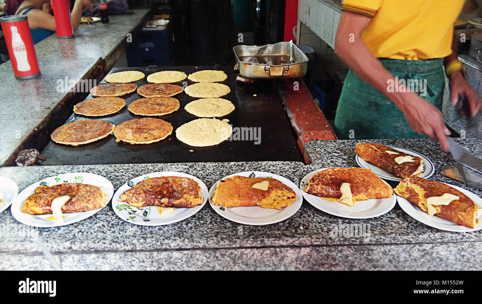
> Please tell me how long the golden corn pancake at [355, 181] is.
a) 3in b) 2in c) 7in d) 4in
c
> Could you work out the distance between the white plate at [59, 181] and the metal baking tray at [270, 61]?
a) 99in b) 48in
b
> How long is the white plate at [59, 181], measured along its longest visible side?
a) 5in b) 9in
b
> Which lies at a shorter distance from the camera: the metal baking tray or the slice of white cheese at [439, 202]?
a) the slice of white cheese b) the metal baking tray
a
